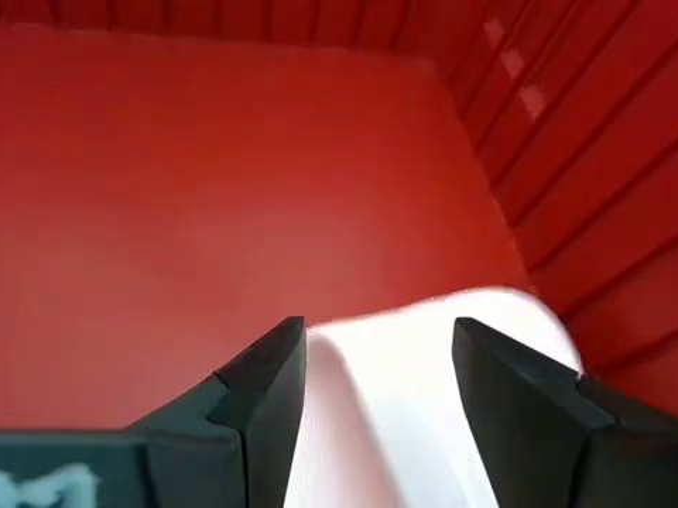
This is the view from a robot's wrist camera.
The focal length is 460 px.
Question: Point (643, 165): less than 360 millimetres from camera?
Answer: yes

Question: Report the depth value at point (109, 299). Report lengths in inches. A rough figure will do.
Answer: roughly 8 inches

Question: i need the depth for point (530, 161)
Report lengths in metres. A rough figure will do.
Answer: roughly 0.25 metres

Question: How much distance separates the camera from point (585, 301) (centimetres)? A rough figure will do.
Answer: roughly 22 centimetres

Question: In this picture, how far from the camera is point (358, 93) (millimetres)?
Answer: roughly 312 millimetres

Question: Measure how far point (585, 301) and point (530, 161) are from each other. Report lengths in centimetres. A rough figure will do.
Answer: roughly 8 centimetres

